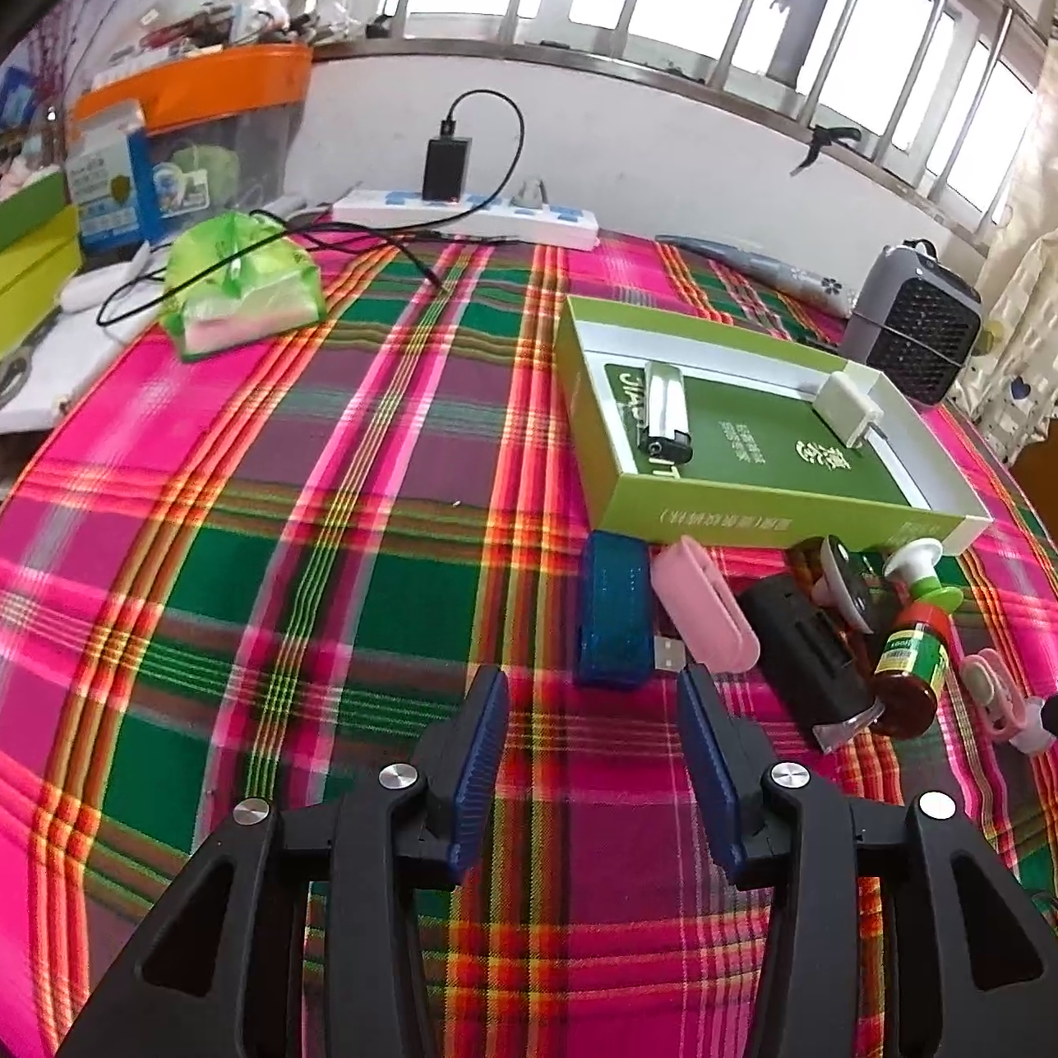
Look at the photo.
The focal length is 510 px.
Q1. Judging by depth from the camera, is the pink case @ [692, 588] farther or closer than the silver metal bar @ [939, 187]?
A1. Closer

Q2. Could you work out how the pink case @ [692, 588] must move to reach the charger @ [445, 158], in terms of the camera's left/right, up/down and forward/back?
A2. Left: 0.163 metres / up: 0.368 metres / forward: 0.186 metres

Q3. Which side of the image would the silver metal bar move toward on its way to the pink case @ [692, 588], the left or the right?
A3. Left

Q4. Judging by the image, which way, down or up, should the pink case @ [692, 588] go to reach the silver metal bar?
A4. Up

